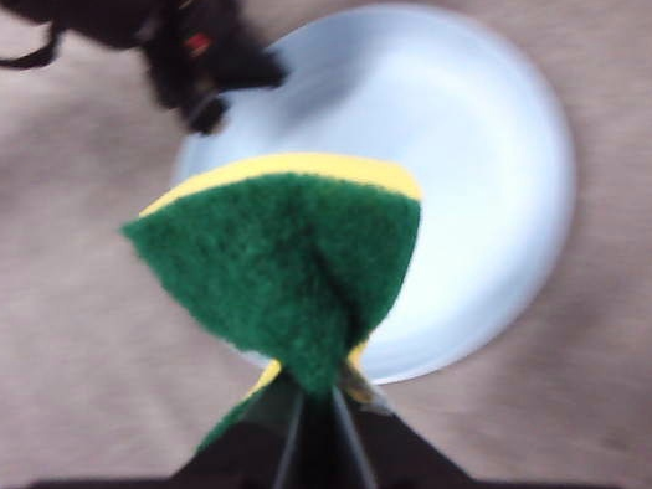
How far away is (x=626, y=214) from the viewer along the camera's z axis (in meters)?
0.295

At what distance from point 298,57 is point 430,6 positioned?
0.096m

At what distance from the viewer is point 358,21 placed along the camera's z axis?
13.78 inches

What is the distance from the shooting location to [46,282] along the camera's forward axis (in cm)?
34.6

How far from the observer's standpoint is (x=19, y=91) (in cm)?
40.8

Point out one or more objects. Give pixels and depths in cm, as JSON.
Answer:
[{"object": "plate", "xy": [470, 179], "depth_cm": 30.7}, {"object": "cloth", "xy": [285, 260], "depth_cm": 10.4}]

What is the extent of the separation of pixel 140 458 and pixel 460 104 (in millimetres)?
260

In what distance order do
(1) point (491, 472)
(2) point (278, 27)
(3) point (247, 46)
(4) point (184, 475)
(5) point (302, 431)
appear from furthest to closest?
(2) point (278, 27)
(3) point (247, 46)
(1) point (491, 472)
(5) point (302, 431)
(4) point (184, 475)

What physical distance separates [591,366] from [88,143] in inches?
13.07

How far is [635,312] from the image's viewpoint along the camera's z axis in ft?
0.904

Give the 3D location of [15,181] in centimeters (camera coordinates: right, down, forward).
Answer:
(-21.0, -4.2, 37.9)

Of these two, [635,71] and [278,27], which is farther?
[278,27]

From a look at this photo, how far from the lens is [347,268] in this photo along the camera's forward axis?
0.109 metres

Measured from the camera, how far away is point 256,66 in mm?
296

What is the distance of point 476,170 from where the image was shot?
0.306m

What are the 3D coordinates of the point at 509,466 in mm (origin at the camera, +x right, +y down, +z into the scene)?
(86, 104, 262)

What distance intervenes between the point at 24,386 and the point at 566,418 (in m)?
0.296
